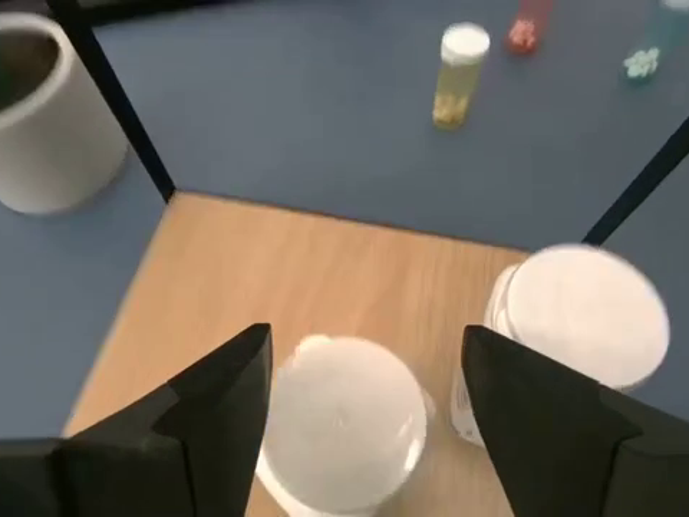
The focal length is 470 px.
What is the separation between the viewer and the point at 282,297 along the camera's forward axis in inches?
8.42

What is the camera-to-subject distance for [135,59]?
36.3 centimetres

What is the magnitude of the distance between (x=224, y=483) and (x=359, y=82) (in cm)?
31.9

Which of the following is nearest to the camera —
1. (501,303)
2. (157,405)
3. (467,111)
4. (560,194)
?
(157,405)

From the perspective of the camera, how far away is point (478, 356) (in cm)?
9.7

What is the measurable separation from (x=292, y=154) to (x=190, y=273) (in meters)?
0.126

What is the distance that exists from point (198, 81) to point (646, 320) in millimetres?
333

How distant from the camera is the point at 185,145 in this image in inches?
12.59

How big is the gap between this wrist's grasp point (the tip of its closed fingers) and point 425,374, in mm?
97

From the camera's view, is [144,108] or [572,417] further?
[144,108]

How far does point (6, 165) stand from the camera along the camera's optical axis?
25.4 cm

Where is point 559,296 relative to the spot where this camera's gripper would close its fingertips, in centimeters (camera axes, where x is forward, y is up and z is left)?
(1.2, 1.0, -4.9)

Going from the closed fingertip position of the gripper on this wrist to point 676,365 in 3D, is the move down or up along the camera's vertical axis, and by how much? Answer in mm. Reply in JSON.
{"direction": "down", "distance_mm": 35}

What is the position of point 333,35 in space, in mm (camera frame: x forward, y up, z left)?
(368, 177, 9)

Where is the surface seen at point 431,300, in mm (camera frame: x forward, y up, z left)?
(212, -19, -39)

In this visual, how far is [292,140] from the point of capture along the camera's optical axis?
31.9cm

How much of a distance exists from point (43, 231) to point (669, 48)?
43.3cm

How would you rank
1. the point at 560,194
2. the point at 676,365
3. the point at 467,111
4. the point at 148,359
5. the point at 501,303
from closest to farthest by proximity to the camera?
the point at 501,303 < the point at 148,359 < the point at 676,365 < the point at 560,194 < the point at 467,111

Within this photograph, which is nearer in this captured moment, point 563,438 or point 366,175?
point 563,438

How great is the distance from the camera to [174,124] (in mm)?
329

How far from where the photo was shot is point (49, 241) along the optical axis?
28.5 cm

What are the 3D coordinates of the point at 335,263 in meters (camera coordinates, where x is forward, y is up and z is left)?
(0.221, -0.002, 0.005)

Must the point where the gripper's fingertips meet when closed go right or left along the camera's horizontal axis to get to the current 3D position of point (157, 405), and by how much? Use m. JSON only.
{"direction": "left", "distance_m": 0.033}

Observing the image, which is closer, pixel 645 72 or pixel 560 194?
pixel 560 194

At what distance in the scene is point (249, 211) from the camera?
23.6 centimetres

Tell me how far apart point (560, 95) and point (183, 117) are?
269 mm

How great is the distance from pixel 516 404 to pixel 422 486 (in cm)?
11.6
